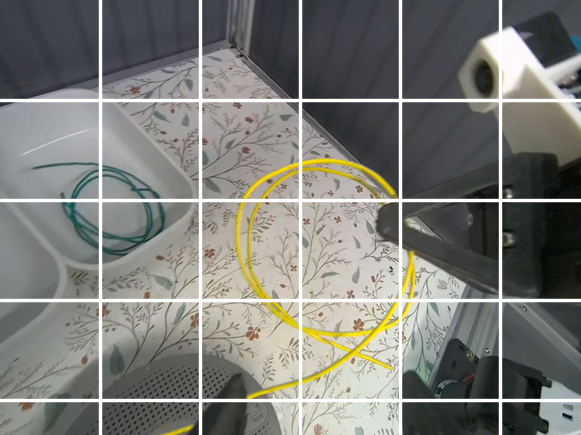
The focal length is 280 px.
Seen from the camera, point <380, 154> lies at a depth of 24.0 inches.
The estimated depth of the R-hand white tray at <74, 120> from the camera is 17.7 inches.
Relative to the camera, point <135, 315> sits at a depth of 14.6 inches.
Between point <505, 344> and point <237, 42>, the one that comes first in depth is point <505, 344>.
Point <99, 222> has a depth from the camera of 16.3 inches.
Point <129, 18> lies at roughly 20.8 inches from the camera.
